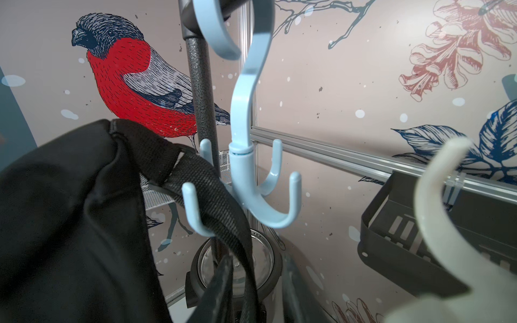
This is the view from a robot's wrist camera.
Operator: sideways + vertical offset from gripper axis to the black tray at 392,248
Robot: The gripper should go 5.7 inches to the right and 3.1 inches down.
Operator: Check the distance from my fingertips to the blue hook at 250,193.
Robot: Estimated at 1.4 inches.
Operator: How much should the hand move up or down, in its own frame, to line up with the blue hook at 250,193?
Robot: In the gripper frame, the vertical correction needed to align with the blue hook at 250,193 is 0.9 inches up.
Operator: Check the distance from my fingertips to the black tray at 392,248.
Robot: Estimated at 7.1 inches.
